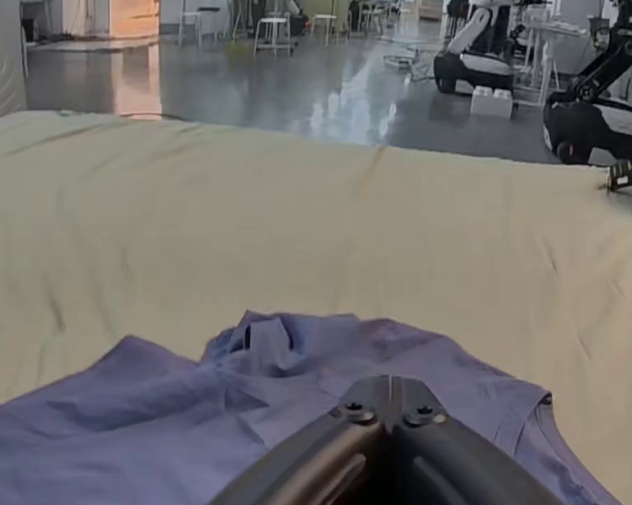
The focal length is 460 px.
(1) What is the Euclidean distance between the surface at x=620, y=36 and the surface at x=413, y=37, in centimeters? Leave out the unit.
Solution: 424.8
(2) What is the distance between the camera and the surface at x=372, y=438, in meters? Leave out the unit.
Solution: 0.092
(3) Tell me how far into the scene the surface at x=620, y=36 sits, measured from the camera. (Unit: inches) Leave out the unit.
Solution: 77.8
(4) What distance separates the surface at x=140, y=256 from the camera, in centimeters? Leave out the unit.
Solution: 56.9
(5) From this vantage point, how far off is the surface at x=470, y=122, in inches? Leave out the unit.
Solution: 119.6
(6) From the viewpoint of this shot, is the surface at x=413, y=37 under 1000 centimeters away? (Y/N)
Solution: Y
